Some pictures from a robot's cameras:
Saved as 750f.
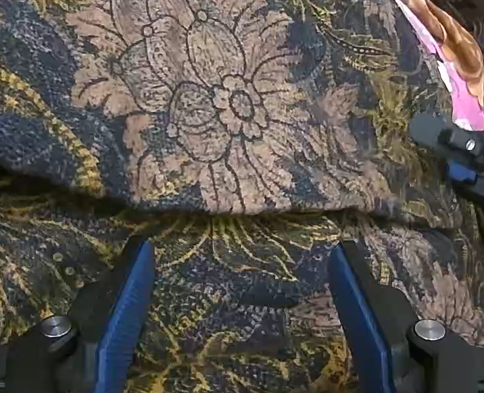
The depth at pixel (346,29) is 25.9 cm.
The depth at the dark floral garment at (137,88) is 13.0 cm.
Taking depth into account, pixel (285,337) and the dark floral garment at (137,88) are 9.4 cm apart.
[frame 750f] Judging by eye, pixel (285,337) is 12.9 cm from the camera.
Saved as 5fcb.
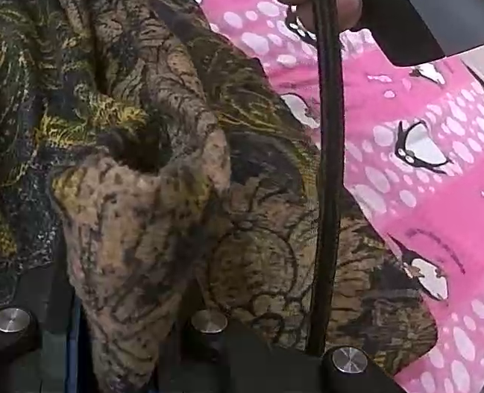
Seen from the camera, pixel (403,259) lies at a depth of 26.8 cm.
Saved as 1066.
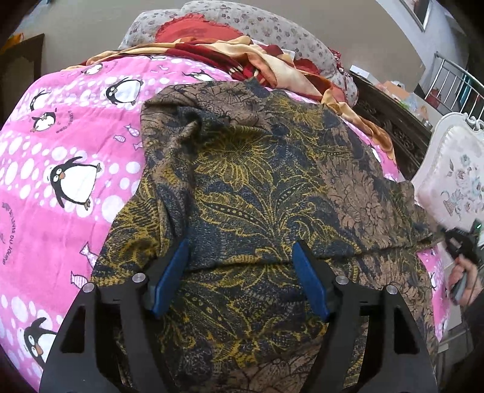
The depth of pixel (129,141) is 15.6 cm.
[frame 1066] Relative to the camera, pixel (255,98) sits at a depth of 21.6 cm.
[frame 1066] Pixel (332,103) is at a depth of 35.5 cm.
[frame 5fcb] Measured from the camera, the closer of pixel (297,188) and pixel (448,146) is pixel (297,188).
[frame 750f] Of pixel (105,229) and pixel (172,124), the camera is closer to pixel (105,229).
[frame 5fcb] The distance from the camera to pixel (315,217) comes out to 20.0 cm.
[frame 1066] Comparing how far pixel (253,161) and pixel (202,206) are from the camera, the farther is pixel (253,161).
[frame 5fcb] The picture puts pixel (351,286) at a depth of 18.5 cm.
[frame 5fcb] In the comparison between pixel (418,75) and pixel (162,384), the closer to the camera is pixel (162,384).
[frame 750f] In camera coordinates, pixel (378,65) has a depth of 27.0 cm.
